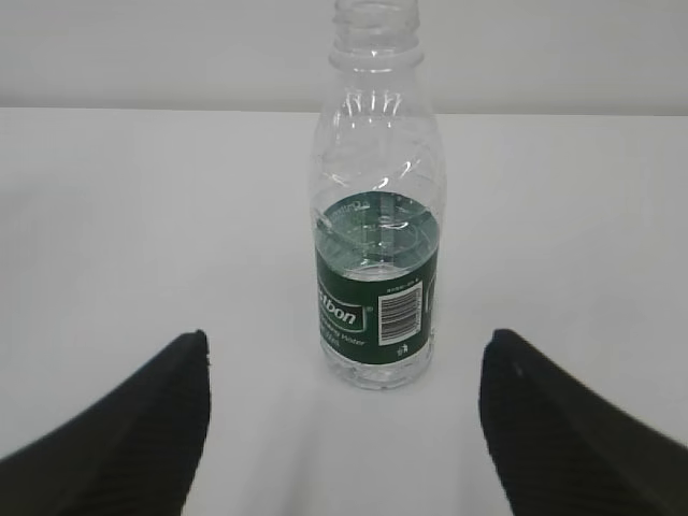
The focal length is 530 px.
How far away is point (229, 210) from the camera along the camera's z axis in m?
0.387

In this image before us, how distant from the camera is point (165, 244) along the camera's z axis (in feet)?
1.172

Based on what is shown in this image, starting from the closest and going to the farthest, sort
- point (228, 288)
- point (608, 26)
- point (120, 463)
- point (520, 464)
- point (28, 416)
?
point (120, 463)
point (520, 464)
point (28, 416)
point (228, 288)
point (608, 26)

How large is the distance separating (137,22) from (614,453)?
0.554 meters

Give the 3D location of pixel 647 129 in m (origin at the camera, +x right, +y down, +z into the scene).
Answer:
(0.258, -0.093, 0.456)

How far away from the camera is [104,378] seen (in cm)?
26.8

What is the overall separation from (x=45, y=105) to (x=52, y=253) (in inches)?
11.92

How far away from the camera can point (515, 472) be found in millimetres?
99

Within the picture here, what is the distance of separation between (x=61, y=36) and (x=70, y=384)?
406 millimetres

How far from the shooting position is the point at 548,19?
18.63 inches

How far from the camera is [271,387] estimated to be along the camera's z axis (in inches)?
10.19

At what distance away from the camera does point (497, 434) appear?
10.8 centimetres

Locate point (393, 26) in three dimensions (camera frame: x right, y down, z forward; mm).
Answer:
(15, -67, 169)

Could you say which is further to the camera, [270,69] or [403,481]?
[270,69]

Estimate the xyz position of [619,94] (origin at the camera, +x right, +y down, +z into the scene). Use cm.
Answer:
(25.9, -13.7, 50.5)

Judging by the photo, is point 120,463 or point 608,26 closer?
point 120,463

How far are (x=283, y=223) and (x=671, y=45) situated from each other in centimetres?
38.5

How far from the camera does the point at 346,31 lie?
0.171 m

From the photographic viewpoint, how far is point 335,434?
0.773 ft

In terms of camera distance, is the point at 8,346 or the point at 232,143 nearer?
the point at 8,346

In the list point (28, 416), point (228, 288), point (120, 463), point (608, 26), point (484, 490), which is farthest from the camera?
point (608, 26)

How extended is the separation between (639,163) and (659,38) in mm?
144

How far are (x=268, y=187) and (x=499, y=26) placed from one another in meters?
0.261
